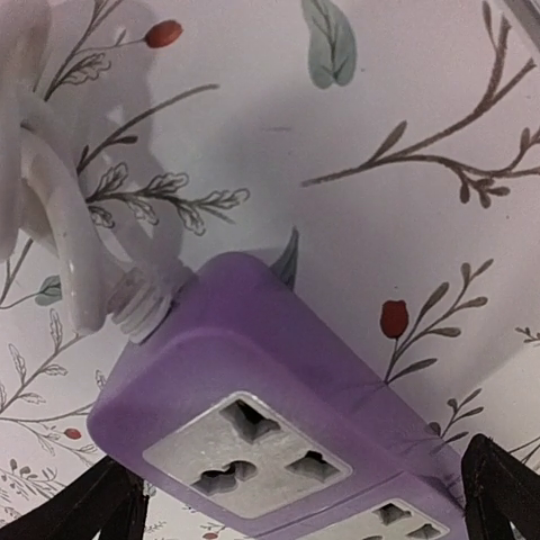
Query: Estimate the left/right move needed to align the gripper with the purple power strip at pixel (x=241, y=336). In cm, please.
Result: Should be 1.0 cm to the left.
